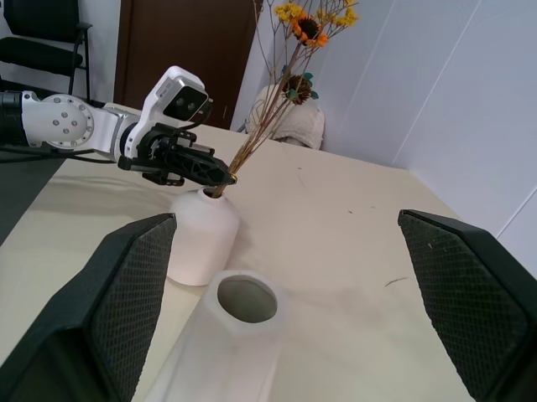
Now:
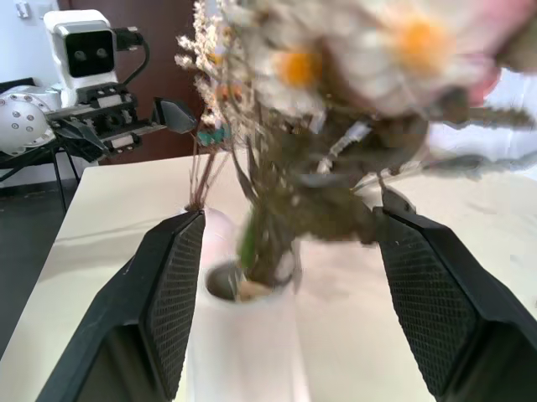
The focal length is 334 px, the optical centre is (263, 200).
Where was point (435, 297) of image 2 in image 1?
on the gripper
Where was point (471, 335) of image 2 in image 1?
on the gripper
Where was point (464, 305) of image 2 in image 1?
on the gripper
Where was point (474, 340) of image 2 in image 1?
on the gripper
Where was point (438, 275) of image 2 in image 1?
on the gripper
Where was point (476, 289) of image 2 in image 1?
on the gripper
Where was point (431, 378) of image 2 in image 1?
on the gripper
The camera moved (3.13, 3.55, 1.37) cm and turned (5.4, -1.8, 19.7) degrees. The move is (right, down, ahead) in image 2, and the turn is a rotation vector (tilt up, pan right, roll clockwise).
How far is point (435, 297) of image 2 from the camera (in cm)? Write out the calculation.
In image 1: it moves with the camera, so can't triangulate
Depth ≈ 6.9 cm
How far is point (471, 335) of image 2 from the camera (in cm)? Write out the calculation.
In image 1: it moves with the camera, so can't triangulate
Depth ≈ 6.0 cm
